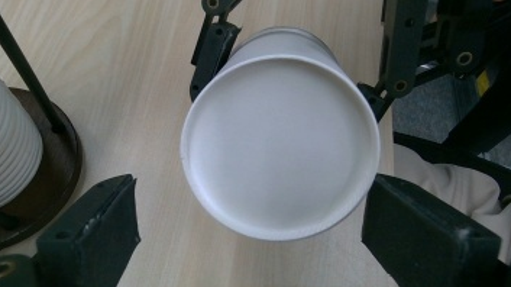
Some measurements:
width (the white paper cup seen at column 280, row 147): 54 millimeters.
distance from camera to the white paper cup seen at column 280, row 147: 94 millimeters.
